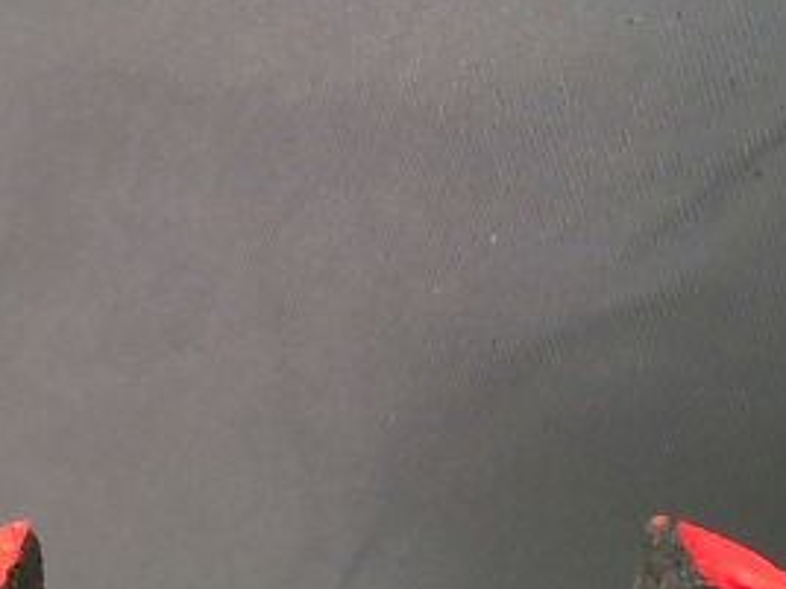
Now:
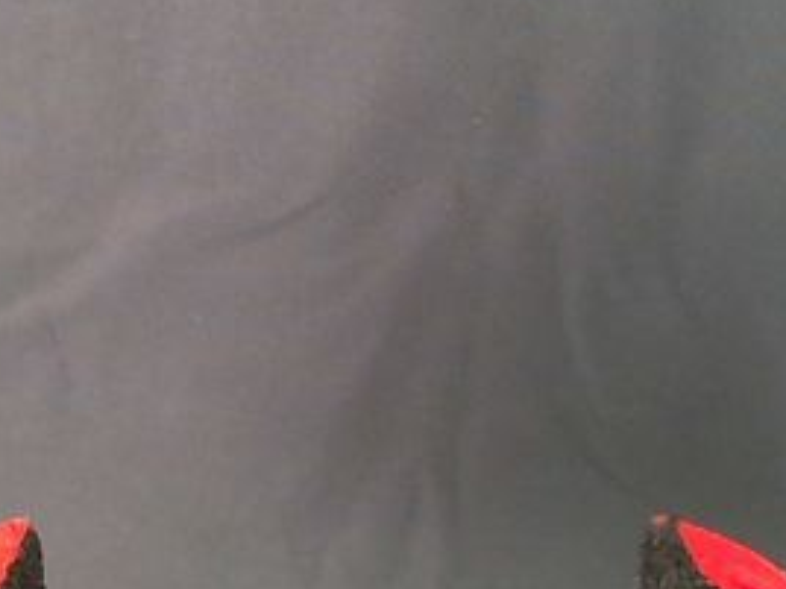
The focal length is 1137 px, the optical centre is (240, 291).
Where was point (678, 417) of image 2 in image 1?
out of view
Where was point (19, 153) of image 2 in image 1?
out of view
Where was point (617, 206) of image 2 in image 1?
out of view
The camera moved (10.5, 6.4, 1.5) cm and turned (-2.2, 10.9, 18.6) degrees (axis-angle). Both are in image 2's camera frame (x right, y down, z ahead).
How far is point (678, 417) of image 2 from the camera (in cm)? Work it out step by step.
In image 1: out of view, so can't triangulate
Depth by eye ≈ 24.0 cm
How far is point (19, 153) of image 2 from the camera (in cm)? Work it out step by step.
In image 1: out of view, so can't triangulate
Depth by eye ≈ 22.1 cm
